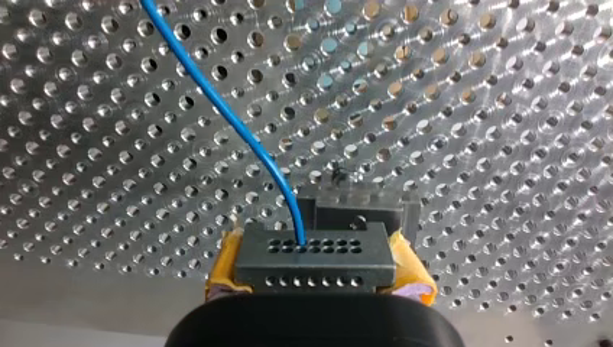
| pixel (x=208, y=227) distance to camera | 30.5 centimetres. |
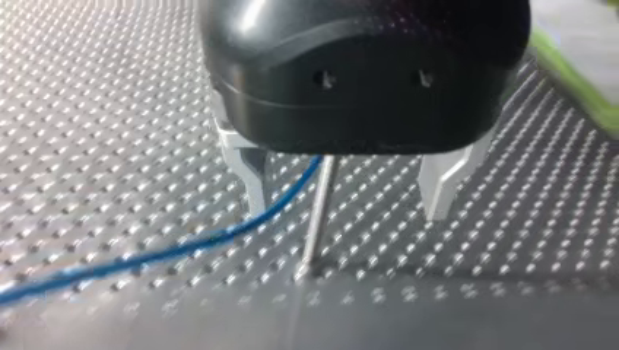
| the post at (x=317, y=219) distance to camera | 24.8 centimetres. |
